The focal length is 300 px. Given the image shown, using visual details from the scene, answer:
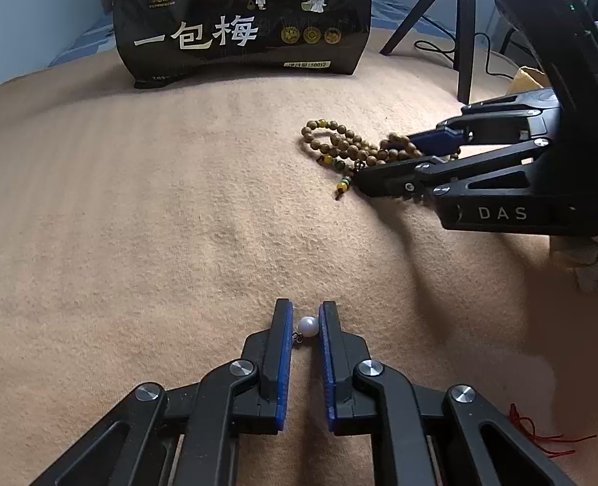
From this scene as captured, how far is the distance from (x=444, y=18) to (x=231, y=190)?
2051 millimetres

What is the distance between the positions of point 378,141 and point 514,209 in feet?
0.419

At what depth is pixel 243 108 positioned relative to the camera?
0.693ft

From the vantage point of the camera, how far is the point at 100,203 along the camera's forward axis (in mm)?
147

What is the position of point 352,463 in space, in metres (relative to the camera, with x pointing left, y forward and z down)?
(-0.020, 0.090, 0.083)

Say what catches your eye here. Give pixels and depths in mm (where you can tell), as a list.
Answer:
- necklace [341, 149]
- red thread [512, 413]
- black snack bag [243, 7]: 199 mm
- tan blanket [105, 242]: 133 mm
- small white pearl pendant [308, 327]: 118 mm
- tripod [459, 21]: 239 mm

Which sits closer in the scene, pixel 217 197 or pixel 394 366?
pixel 394 366

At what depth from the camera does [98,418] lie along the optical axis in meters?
0.086

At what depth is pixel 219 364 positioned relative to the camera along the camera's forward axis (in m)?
0.109

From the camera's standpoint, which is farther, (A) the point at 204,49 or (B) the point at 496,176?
(A) the point at 204,49

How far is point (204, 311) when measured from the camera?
120 mm

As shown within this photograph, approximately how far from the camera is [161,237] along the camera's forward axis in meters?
0.139

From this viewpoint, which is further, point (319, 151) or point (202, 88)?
point (202, 88)

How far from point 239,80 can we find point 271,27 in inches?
2.26

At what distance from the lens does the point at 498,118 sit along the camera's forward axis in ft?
0.447

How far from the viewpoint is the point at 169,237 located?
0.140 m

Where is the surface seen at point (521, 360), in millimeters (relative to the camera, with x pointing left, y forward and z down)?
(-111, 114, 60)

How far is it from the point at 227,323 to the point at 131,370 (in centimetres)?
4.6
